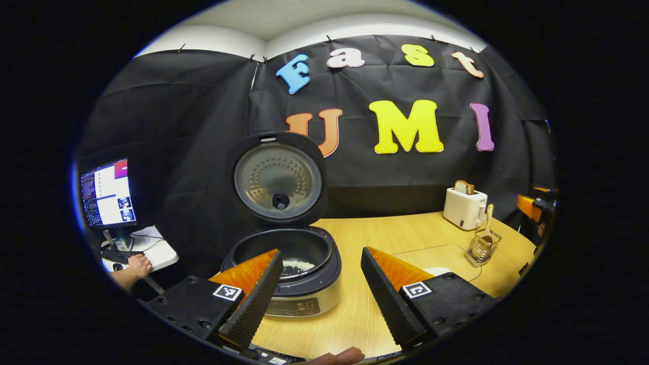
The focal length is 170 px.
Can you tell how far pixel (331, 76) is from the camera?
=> It's roughly 0.681 m from the lens.
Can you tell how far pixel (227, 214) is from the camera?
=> It's roughly 0.784 m from the lens.
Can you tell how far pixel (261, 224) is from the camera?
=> It's roughly 0.352 m from the lens.
